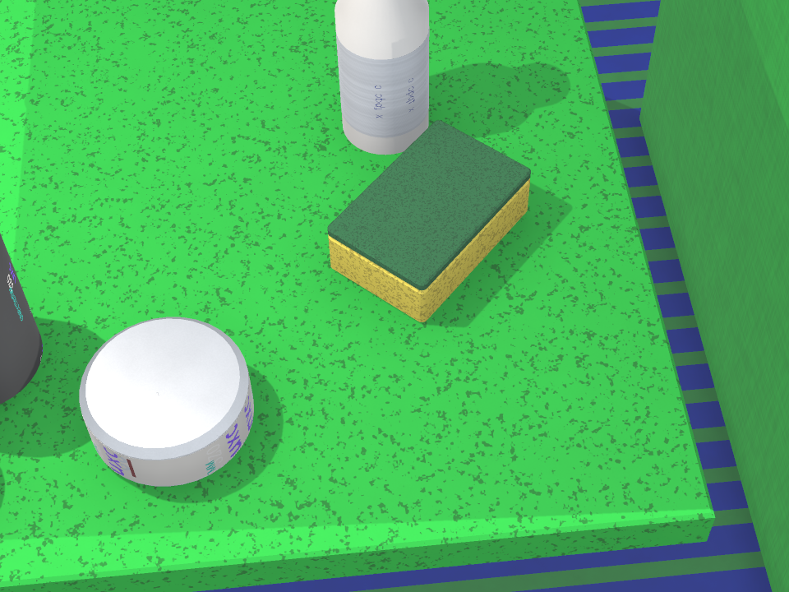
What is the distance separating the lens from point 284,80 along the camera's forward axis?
85.9 centimetres

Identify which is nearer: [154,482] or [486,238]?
[154,482]

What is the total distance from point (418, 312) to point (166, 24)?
0.290m

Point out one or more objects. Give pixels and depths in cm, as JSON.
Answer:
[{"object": "sponge", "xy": [429, 219], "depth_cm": 74.3}]

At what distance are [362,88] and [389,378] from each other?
0.171 metres

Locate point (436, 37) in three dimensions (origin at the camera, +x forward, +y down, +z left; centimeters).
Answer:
(87.9, -16.6, -2.7)

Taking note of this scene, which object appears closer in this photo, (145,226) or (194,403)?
(194,403)

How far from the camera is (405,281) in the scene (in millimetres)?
724

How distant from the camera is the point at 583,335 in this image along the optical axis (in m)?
0.739

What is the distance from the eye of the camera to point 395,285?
2.407ft

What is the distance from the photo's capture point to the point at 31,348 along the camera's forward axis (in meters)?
0.713

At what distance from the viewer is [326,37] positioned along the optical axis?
34.69 inches

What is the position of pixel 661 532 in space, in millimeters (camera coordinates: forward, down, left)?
(683, 118, -133)

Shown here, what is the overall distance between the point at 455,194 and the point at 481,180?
1.7cm

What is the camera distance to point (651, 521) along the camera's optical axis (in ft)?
2.212

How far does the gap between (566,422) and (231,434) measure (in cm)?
17.2

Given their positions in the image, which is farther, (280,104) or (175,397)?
(280,104)

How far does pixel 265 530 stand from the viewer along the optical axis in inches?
26.52
